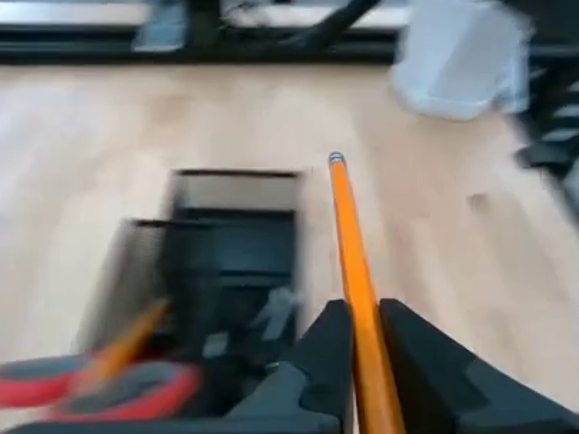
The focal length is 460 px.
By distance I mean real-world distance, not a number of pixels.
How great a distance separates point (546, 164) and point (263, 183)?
30.5 centimetres

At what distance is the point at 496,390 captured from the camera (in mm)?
61

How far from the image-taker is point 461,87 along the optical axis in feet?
1.645

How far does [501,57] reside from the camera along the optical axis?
1.550 ft

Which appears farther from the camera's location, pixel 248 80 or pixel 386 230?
pixel 248 80

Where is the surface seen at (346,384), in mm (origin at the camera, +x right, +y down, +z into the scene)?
(8, 24, 66)

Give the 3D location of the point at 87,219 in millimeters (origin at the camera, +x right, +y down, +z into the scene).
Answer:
(-175, 2, 413)

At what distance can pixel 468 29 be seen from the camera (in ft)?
1.460

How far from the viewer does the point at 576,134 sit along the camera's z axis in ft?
2.259

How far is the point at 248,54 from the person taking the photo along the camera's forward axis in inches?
23.32

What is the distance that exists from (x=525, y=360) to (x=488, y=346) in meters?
0.027

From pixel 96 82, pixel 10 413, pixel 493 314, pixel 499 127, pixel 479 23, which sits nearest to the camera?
pixel 10 413

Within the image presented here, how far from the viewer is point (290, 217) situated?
0.408 m

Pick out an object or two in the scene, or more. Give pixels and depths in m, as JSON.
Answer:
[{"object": "thin orange pencil", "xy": [356, 290], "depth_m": 0.104}, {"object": "organizer", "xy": [229, 244], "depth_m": 0.391}]

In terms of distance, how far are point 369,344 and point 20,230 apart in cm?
39.6

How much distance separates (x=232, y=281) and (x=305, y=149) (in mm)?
206

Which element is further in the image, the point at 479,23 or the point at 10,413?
the point at 479,23

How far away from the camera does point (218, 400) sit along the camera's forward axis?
0.272 metres
